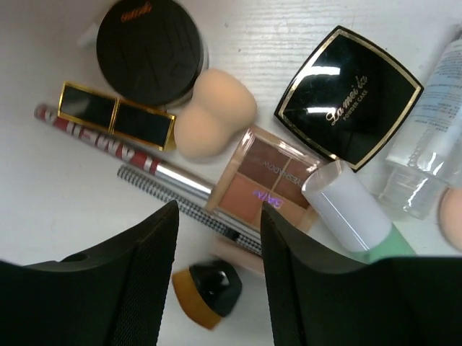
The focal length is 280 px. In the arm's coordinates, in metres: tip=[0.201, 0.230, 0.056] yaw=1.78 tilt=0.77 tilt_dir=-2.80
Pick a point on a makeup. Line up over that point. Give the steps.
Makeup: at (253, 174)
Where the gripper would land: (229, 195)
Error right in the picture ~ 0.015 m
Error up in the picture ~ 0.015 m
Picture right, in the arm's axes = (cos(yaw), sin(yaw)) = (cos(1.78), sin(1.78)) = (-0.208, 0.978)
Picture up, in the arm's axes = (-sin(yaw), cos(yaw)) = (-0.978, -0.208)
Move = error right * picture right + error up * picture up = 0.015 * (-0.208, 0.978) + 0.015 * (-0.978, -0.208) = (-0.018, 0.012) m
Goal = tip + move = (0.201, 0.230) + (-0.018, 0.012) = (0.183, 0.242) m
Distance to move = sqrt((-0.018)**2 + 0.012**2) = 0.022 m
Lined up to begin with (within 0.02 m)? 0.022 >= 0.02, so no
